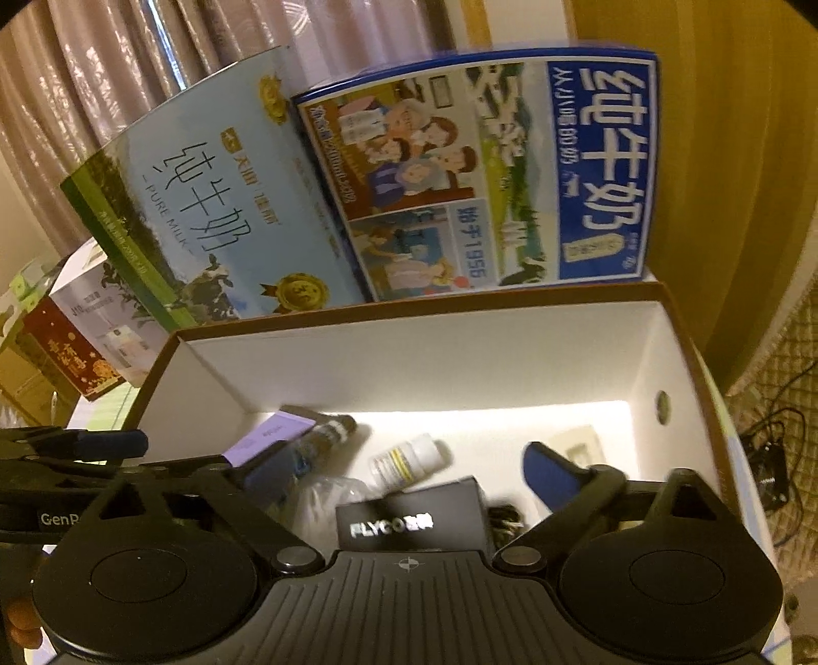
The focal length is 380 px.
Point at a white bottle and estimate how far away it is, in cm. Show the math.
Location: (413, 460)
Edge pixels: (372, 479), (439, 449)
Span in pixels = sqrt((439 - 372)**2 + (479 - 449)**2) = 73 px
Physical span ~ 5.0 cm
Depth = focal length * physical span / span in pixels = 380 * 5.0 / 73 = 26.0 cm
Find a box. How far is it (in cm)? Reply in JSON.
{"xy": [498, 169], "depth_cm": 26.7}
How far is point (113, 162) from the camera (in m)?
0.20
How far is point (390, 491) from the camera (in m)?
0.24
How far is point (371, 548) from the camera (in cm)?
17.7
